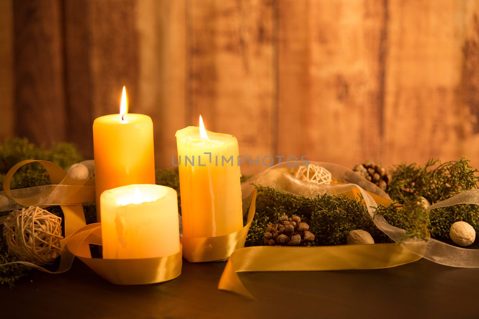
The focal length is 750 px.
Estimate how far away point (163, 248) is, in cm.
65.7
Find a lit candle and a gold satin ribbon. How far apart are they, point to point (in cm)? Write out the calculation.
Lit candle: at (122, 149), depth ~ 70.2 cm
Gold satin ribbon: at (312, 256), depth ~ 68.9 cm
Gap across the image ~ 20.3 cm
Depth gap = 70.2 - 68.9 = 1.3 cm
Straight-line distance = sqrt(gap across the image**2 + depth gap**2) = sqrt(20.3**2 + 1.3**2) = 20.3 cm
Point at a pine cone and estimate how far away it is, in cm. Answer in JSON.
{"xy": [288, 232], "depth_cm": 71.6}
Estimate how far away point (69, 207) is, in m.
0.752
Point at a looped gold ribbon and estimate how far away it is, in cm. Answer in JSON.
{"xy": [123, 266], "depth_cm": 65.1}
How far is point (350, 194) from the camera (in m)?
0.779
